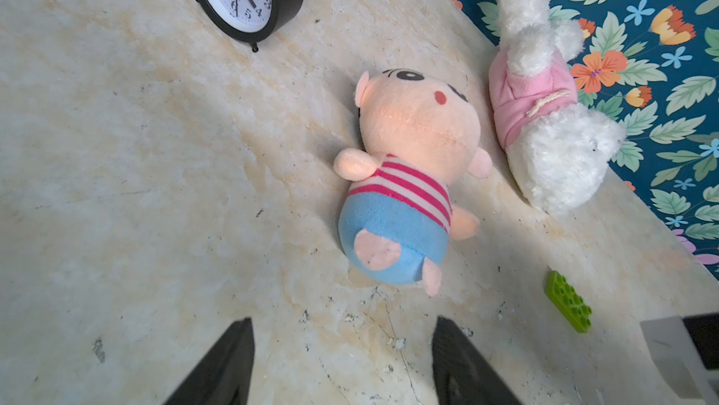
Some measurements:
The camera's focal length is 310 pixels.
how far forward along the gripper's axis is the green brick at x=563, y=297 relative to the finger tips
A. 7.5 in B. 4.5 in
A
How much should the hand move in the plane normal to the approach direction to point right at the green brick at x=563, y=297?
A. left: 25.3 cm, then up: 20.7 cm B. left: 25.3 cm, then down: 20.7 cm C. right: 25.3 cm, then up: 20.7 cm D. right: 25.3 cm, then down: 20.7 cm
D
